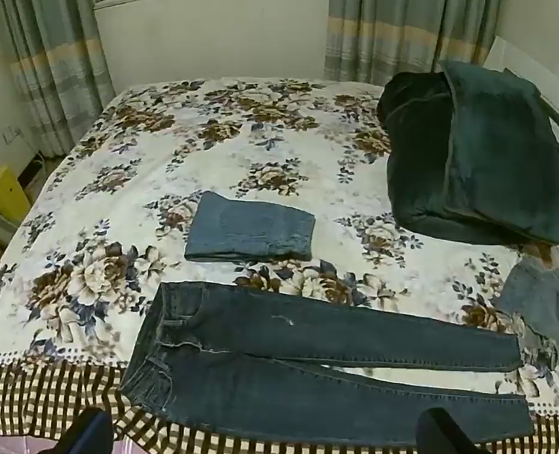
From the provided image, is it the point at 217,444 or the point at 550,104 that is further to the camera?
the point at 550,104

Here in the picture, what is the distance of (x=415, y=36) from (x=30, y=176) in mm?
2461

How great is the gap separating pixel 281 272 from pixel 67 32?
1808mm

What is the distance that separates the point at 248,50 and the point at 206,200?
3.968 feet

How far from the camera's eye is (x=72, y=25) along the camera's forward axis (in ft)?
5.132

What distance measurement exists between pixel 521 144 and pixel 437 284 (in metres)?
0.515

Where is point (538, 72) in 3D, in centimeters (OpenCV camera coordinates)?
(108.1, -71.7, 118.5)

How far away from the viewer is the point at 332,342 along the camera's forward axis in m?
0.752

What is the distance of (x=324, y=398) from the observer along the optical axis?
655 millimetres

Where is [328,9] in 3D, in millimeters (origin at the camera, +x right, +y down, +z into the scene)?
(253, -1109, 1614)

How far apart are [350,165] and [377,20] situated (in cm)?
100.8

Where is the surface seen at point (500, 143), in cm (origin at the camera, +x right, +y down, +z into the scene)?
(63.8, -27.3, 92.4)

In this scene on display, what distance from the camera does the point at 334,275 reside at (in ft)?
2.941

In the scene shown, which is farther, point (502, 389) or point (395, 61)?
point (395, 61)

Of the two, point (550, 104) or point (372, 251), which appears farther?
point (550, 104)

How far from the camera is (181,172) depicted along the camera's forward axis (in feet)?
3.864

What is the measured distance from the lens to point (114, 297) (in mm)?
822

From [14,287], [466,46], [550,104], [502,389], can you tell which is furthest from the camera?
[466,46]

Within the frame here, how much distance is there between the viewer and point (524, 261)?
948 mm

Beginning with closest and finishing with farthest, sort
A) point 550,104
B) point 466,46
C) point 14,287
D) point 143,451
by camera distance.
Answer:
point 143,451 → point 14,287 → point 550,104 → point 466,46

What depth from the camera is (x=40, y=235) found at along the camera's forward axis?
989mm

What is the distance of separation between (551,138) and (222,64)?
1633mm

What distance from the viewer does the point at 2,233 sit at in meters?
1.445
